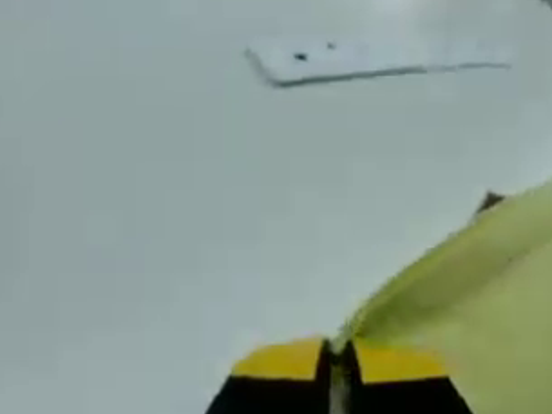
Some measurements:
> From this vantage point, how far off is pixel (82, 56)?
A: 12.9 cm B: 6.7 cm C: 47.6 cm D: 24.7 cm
D: 24.7 cm
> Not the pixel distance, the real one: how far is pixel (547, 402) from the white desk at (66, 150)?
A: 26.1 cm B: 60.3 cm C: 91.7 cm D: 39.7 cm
A: 26.1 cm
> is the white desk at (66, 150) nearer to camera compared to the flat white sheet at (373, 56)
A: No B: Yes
B: Yes
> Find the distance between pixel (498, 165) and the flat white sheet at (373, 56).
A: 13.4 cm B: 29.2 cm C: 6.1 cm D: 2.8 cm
A: 13.4 cm
